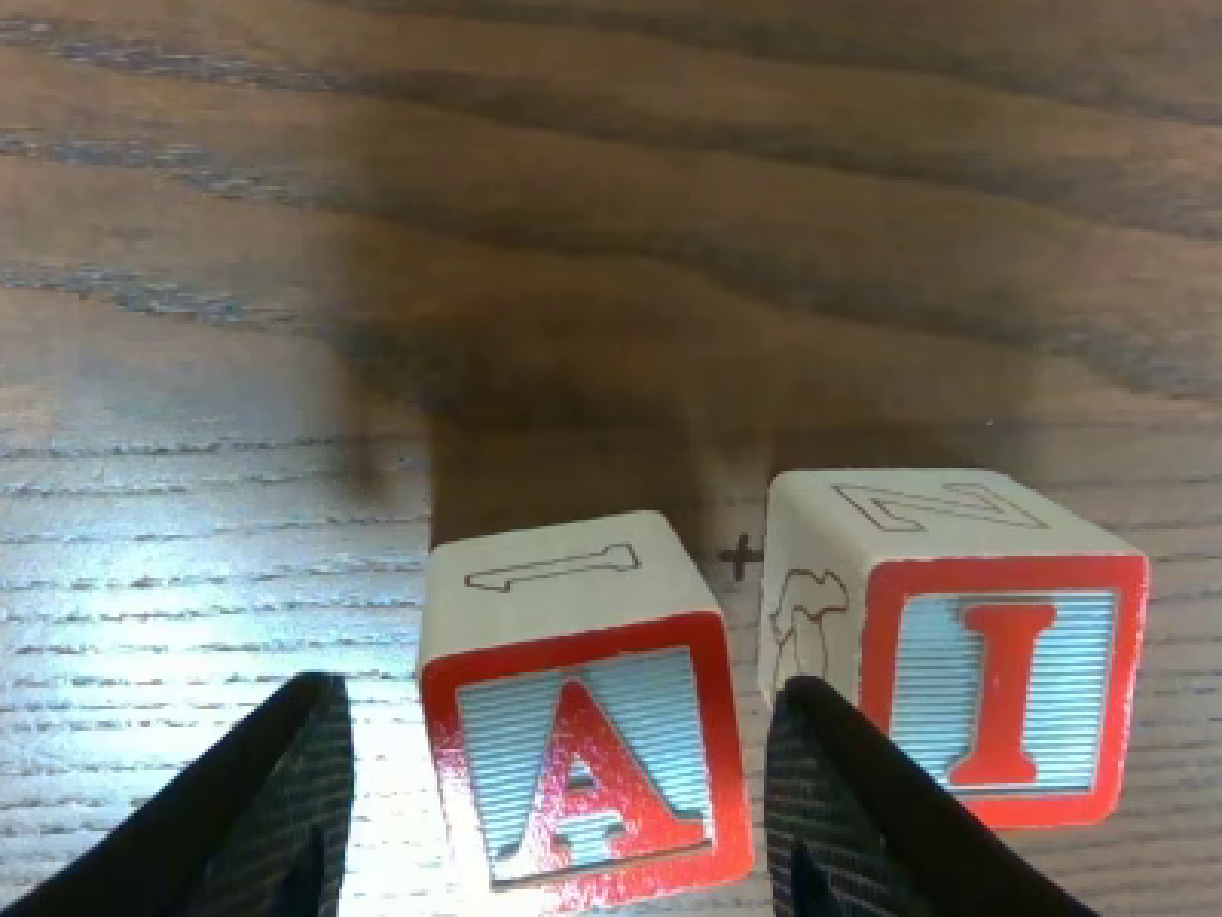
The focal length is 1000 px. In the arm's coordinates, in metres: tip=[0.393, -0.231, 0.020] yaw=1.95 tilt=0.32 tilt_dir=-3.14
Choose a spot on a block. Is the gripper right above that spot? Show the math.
Block: pixel (954, 597)
Going straight down, the gripper lands at: (541, 725)
Offset right in the image ≈ 0.038 m
Offset up in the image ≈ 0.013 m
Image right, in the arm's axes = (cos(yaw), sin(yaw)) = (cos(1.95), sin(1.95)) = (-0.370, 0.929)
Image up, in the arm's axes = (-sin(yaw), cos(yaw)) = (-0.929, -0.370)
Move = offset right * image right + offset up * image up = 0.038 * (-0.370, 0.929) + 0.013 * (-0.929, -0.370) = (-0.026, 0.030) m
Target = tip + move = (0.393, -0.231) + (-0.026, 0.030) = (0.367, -0.201) m
Distance to move = sqrt((-0.026)^2 + 0.030^2) = 0.040 m
Lined up (within 0.02 m)? 0.040 >= 0.02, so no
